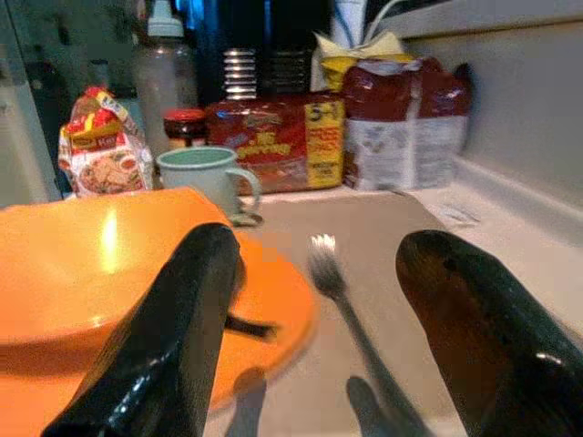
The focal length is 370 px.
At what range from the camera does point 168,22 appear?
524 millimetres

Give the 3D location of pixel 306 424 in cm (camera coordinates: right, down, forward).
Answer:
(0.8, 10.9, 18.9)

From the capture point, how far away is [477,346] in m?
0.068

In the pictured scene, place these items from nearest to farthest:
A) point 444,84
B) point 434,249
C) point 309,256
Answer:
point 434,249
point 309,256
point 444,84

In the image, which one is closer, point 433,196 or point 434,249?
point 434,249

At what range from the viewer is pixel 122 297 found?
0.295 m

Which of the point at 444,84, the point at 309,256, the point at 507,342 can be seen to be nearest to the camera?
the point at 507,342

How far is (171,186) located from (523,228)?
0.373m

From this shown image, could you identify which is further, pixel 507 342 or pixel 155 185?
pixel 155 185

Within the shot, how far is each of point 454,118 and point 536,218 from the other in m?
0.166

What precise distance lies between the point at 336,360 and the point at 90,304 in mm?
194

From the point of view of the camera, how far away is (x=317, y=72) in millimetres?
638

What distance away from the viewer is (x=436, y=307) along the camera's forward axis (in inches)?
3.33

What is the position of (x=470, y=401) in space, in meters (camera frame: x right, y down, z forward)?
(0.036, 0.038, 0.073)

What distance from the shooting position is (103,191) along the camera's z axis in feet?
1.517

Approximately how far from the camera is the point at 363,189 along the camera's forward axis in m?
0.513

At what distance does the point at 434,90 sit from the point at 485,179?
0.131 m

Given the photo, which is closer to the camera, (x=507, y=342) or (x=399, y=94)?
(x=507, y=342)

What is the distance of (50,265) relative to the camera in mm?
297

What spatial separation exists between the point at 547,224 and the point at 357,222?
19.3 cm

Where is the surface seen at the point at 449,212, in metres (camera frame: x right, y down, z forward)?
(0.187, -0.002, 0.436)

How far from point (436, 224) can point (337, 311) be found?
0.622 ft

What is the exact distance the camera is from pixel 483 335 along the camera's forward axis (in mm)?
66
